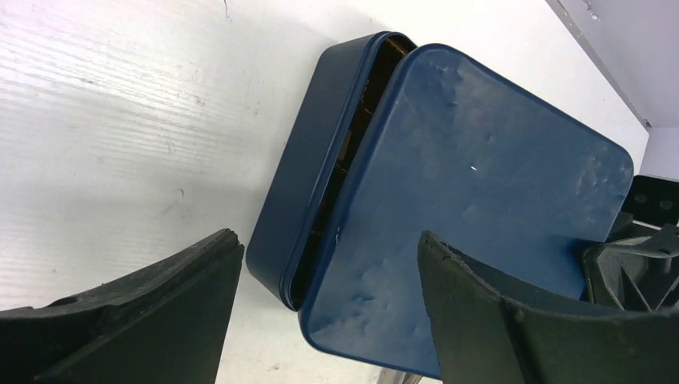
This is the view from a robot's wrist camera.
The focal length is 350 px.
How much more forward travel do the fingers need to be level with the blue lid @ <480, 168>? No need to be exact.
6 cm.

Give me the side offset to the blue lid @ <480, 168>, measured from the fingertips. No need to be exact.
Right by 9 cm.

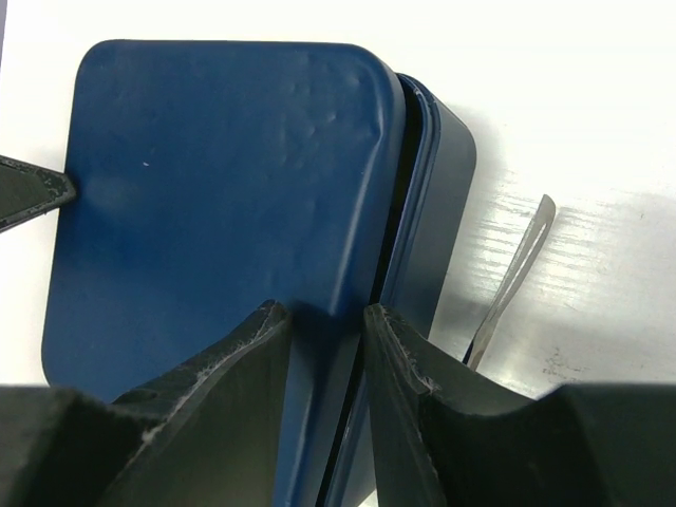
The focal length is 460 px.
How much more forward travel do the fingers need to be level with the blue lid @ <236, 136>? No need to be exact.
6 cm.

Give me the side offset to the blue lid @ <236, 136>, measured from the fingertips. No need to be exact.
Left by 3 cm.

